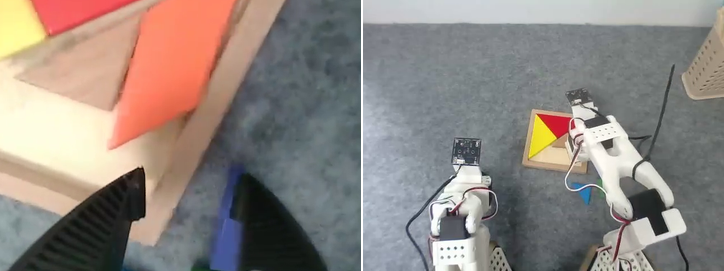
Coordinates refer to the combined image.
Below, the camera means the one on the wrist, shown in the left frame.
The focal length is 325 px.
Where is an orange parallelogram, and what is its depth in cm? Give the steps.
Location: (178, 62)
Endpoints: (138, 38), (214, 63)
Apparent size = √((214 − 138)² + (63 − 38)²) = 80 px
Actual size ≈ 2.6 cm
Depth = focal length × actual size / apparent size = 325 × 2.6 / 80 = 10.6 cm
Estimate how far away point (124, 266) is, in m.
0.149
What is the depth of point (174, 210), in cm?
13.5
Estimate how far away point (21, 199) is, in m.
0.126
